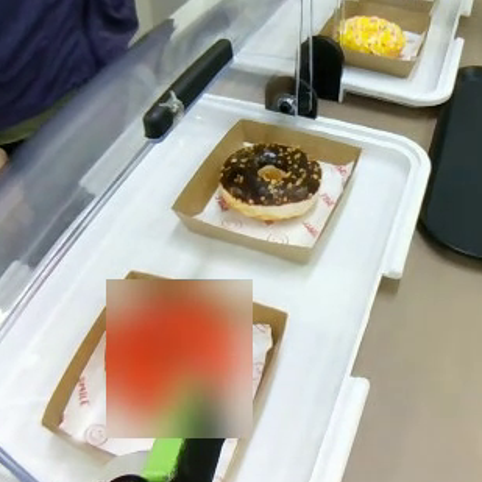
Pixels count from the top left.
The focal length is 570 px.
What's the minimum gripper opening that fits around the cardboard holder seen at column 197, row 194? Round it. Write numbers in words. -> five inches
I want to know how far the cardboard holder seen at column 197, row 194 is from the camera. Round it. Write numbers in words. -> twenty inches
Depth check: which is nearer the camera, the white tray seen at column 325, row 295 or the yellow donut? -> the white tray
